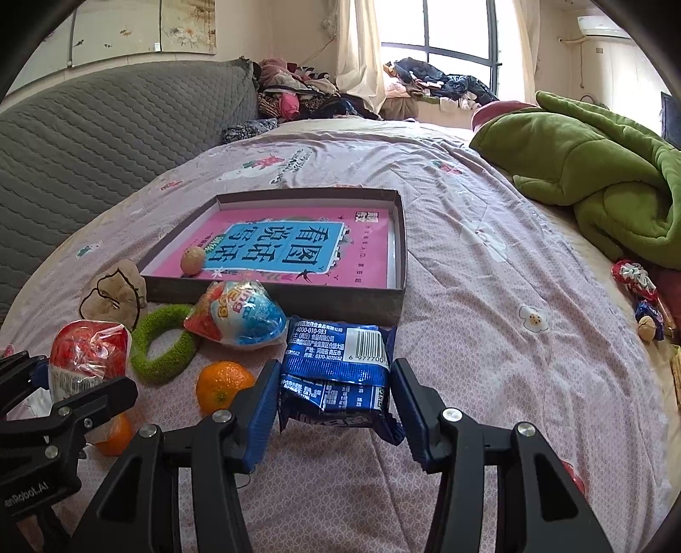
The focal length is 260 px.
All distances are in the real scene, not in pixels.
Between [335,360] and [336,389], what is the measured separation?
15 mm

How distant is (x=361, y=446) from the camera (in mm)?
135

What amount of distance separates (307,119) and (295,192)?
164.0 centimetres

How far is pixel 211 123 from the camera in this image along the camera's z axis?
1.01 metres

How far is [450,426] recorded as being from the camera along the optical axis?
70 mm

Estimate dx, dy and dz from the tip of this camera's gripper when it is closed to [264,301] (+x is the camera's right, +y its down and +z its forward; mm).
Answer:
(-51, -34, 43)

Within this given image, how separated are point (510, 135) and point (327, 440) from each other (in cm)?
78.5

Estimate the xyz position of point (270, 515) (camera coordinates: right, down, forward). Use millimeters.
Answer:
(-37, 121, 104)

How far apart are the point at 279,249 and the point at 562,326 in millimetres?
315

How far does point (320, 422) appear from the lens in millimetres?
108

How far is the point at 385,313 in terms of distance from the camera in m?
0.20

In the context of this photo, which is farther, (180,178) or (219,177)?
(180,178)

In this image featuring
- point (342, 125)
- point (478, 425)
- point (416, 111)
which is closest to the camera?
point (478, 425)

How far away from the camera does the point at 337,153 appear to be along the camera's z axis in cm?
59.9

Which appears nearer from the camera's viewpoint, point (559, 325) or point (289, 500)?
point (289, 500)

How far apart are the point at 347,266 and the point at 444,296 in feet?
0.32

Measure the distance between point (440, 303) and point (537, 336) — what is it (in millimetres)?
98

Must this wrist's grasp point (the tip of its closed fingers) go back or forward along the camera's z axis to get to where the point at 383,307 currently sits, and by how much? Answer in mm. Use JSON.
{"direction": "forward", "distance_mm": 67}

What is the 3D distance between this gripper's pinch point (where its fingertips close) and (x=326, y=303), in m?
0.08

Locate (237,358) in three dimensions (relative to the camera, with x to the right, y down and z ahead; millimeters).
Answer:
(-74, 45, 180)

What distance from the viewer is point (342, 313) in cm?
20.6

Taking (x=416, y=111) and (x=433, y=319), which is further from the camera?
(x=416, y=111)

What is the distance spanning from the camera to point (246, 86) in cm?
118.7

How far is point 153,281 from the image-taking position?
0.22 metres

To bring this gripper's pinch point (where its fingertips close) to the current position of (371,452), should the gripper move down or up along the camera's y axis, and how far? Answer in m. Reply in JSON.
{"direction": "down", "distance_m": 0.053}

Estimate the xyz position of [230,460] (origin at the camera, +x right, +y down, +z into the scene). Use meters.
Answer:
(-0.031, 0.047, 0.061)

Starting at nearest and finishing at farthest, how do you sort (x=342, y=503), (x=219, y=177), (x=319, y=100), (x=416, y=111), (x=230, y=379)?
1. (x=342, y=503)
2. (x=230, y=379)
3. (x=219, y=177)
4. (x=319, y=100)
5. (x=416, y=111)
